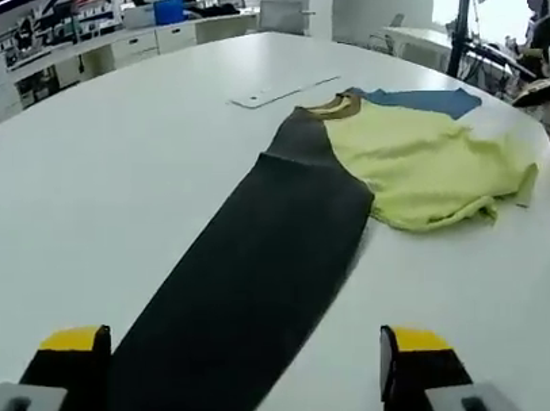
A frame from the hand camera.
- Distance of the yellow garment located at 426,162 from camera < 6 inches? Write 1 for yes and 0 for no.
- 0
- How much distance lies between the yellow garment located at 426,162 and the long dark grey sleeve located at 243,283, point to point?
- Between the yellow garment located at 426,162 and the long dark grey sleeve located at 243,283, the distance is 10.8 inches.
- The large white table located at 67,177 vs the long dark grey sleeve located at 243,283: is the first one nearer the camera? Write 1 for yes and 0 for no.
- 0
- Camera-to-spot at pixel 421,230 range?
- Seen from the camera, the spot at pixel 421,230 lies at a depth of 9.6 inches.
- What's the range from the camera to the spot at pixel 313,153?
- The camera is separated from the spot at pixel 313,153 by 13.0 inches.
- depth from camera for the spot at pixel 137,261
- The distance from the camera to the spot at pixel 137,261 is 8.3 inches.
